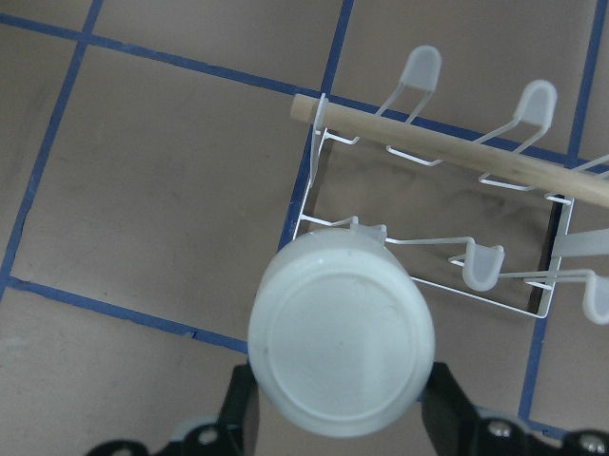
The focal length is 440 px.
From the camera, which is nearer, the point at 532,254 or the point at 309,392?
the point at 309,392

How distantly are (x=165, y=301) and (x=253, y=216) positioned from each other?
0.362 ft

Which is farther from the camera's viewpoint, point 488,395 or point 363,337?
point 488,395

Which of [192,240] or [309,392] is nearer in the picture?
[309,392]

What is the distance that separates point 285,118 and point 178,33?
0.134 m

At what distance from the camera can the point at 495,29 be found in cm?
42.3

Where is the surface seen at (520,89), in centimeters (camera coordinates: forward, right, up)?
(41.5, 20.2, 13.0)

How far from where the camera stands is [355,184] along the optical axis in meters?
0.406

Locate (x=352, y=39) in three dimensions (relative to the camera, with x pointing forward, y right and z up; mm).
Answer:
(423, 44, 181)

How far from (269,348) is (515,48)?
407 millimetres

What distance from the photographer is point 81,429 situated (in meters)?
0.386

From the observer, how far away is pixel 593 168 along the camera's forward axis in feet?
1.324

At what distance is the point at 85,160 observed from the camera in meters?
0.412

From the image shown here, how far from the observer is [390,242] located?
0.399m

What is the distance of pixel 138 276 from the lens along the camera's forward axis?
15.74 inches

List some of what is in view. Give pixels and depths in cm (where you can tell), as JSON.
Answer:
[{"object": "white wire rack", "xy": [483, 269]}, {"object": "off-white IKEA cup", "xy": [341, 348], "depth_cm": 14.0}]

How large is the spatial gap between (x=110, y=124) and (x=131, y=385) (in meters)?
0.239

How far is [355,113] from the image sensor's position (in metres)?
0.233
